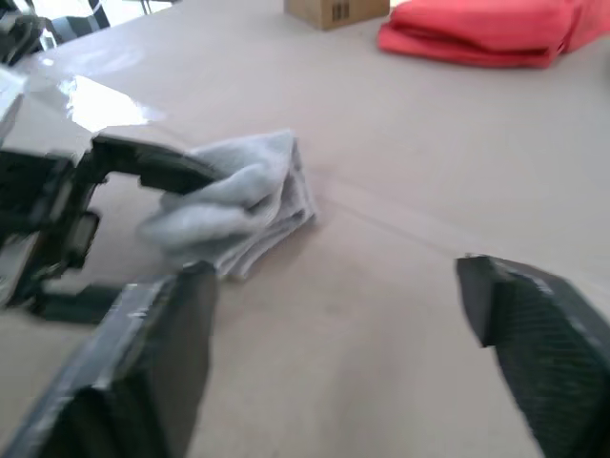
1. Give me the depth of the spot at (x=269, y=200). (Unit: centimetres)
19.8
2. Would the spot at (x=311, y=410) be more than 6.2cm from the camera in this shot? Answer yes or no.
Yes
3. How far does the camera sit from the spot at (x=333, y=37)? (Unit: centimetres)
45.3
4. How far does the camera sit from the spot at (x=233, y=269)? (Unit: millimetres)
202
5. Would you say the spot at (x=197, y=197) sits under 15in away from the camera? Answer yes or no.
Yes
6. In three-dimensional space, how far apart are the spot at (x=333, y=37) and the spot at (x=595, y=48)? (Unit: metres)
0.270
